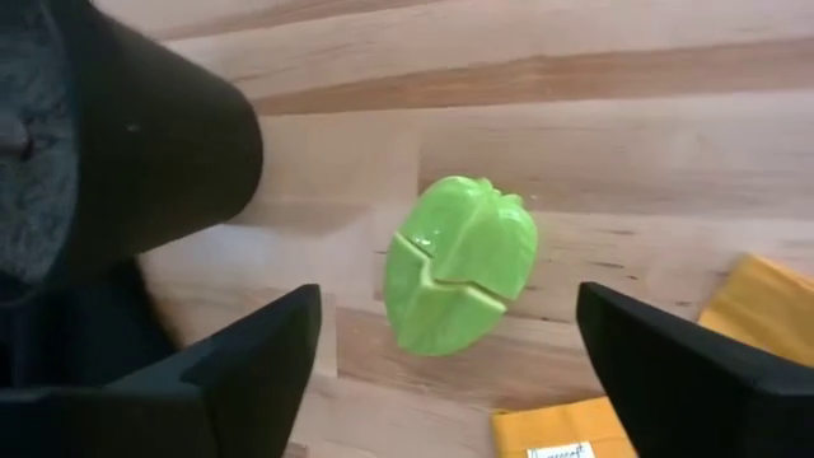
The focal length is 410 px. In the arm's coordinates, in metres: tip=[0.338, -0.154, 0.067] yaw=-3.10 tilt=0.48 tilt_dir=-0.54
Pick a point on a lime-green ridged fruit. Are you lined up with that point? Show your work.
Lime-green ridged fruit: at (462, 252)
Spot straight below the gripper: (490, 271)
Offset right in the picture: about -0.009 m
Offset up in the picture: about 0.006 m
Picture right, in the arm's axes = (cos(yaw), sin(yaw)) = (cos(-3.10), sin(-3.10)) = (-0.999, -0.042)
Picture up, in the arm's axes = (-sin(yaw), cos(yaw)) = (0.042, -0.999)
Move = offset right * picture right + offset up * picture up = -0.009 * (-0.999, -0.042) + 0.006 * (0.042, -0.999) = (0.009, -0.006) m
New position = tip + move = (0.338, -0.154) + (0.009, -0.006) = (0.347, -0.160) m
Distance to move = sqrt(0.009^2 + (-0.006)^2) = 0.011 m
Lined up (within 0.02 m)? 0.011 < 0.02, so yes
